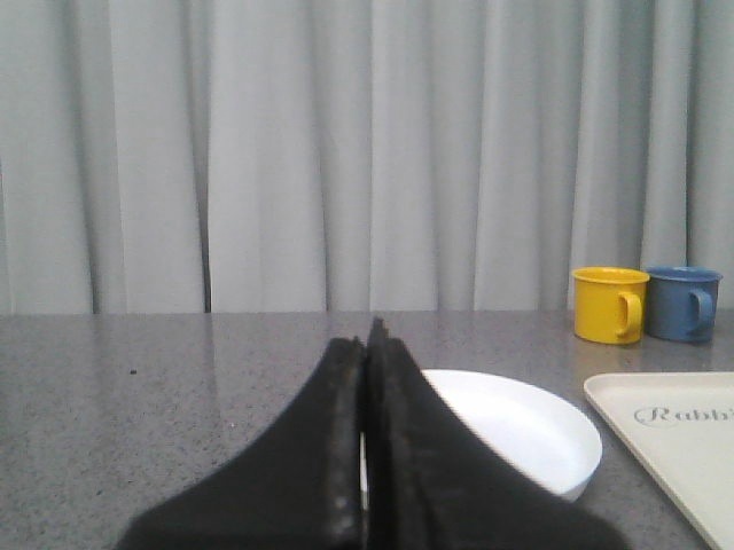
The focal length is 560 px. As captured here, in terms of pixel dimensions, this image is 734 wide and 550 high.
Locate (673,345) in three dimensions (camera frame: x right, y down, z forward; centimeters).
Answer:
(31.4, 9.9, 58.2)

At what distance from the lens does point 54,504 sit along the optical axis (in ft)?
1.07

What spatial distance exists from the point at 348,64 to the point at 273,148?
13.9 centimetres

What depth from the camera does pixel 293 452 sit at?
74mm

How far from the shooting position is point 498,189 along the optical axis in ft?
2.30

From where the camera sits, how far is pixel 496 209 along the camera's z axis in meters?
0.71

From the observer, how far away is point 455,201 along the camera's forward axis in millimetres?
722

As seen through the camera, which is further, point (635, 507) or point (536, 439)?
point (536, 439)

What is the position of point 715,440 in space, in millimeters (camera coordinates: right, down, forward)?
(232, 128, 379)

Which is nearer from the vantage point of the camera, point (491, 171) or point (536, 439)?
point (536, 439)

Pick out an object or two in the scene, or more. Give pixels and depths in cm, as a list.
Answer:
- plate (522,430): 39.9 cm

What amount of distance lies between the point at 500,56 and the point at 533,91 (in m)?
0.06

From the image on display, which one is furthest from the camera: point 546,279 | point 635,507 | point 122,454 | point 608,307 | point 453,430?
point 546,279

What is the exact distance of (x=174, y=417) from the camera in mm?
435

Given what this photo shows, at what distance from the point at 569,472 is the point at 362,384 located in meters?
0.28

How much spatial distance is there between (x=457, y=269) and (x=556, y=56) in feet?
0.96

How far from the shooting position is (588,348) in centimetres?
57.4

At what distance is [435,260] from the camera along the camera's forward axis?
72.6 centimetres
